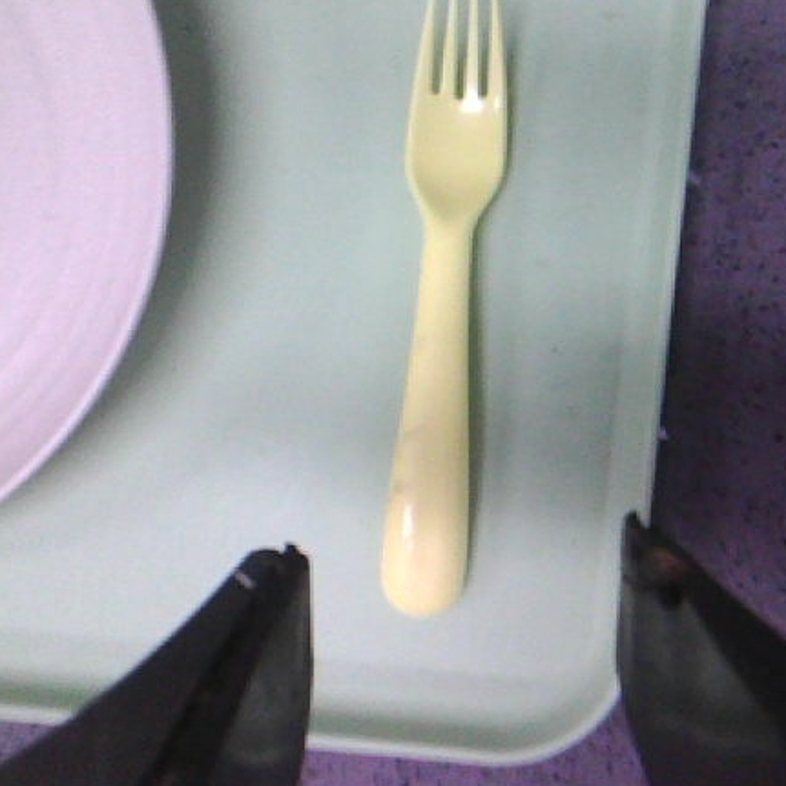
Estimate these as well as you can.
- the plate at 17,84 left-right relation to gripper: Left.
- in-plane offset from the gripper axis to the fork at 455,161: Left by 1 mm, then up by 39 mm.
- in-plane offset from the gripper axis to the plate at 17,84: Left by 114 mm, then up by 56 mm.
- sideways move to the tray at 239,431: Left by 57 mm.
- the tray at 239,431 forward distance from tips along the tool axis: 117 mm.
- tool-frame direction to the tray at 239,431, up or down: Down.
